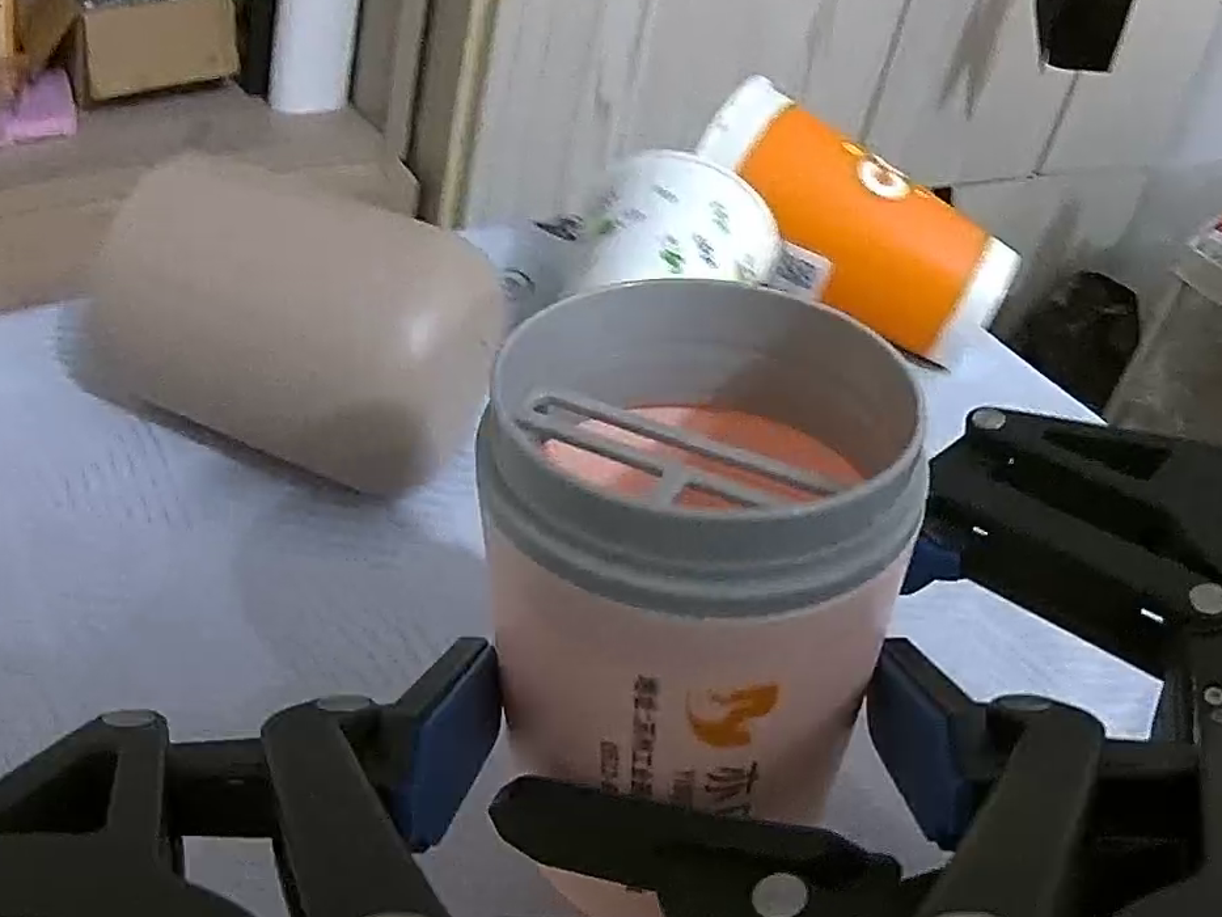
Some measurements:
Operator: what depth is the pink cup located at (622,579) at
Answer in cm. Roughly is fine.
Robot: 10 cm
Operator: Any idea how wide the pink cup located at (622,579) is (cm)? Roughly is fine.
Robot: 5 cm
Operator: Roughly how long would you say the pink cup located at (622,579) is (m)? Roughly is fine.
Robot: 0.07 m
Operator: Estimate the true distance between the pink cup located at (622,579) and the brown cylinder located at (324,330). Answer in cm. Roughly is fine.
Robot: 16 cm
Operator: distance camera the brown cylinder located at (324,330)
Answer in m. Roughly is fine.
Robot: 0.23 m
